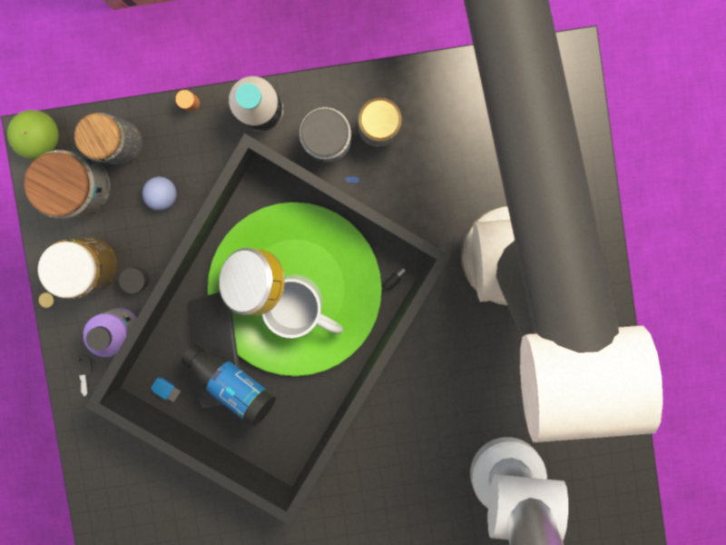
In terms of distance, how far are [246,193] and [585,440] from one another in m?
0.582

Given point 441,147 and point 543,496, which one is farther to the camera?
point 441,147

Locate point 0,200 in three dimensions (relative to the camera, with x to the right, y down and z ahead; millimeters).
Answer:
(-821, -163, 2305)

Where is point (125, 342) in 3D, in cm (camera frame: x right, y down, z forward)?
(-29.9, 8.9, 128.5)

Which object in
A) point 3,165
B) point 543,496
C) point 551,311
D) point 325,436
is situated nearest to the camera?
point 551,311

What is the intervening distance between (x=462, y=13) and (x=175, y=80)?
2.170 ft

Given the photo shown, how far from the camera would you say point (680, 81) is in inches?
90.48

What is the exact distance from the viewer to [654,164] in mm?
2310

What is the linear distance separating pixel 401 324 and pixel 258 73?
116.4 cm

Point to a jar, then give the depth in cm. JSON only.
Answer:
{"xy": [77, 267], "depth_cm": 127.8}

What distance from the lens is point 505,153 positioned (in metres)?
0.941

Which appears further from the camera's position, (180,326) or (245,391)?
(180,326)

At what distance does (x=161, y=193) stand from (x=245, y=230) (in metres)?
0.121

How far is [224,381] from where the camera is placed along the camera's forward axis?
1294mm

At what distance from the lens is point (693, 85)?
2.299 meters

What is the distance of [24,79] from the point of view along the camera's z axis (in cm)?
228.8

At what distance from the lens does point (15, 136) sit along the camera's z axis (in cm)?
132.9

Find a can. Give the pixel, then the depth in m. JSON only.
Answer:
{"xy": [251, 282], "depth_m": 1.280}

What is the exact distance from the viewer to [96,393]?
1.289 m
